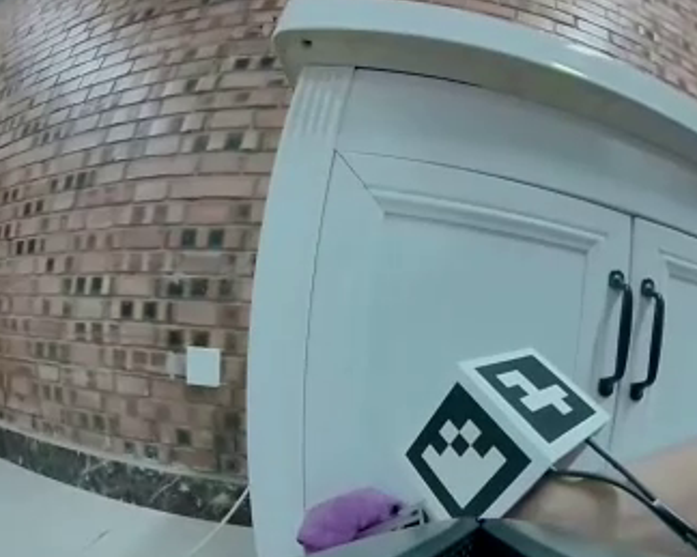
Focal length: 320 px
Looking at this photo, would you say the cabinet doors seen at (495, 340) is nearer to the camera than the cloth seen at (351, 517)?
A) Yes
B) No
B
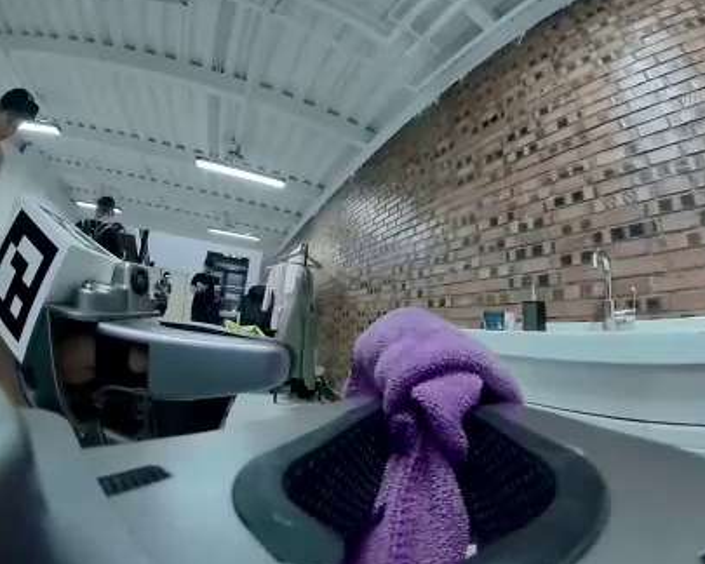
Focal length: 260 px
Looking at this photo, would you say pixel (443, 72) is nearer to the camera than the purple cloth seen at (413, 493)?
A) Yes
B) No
B
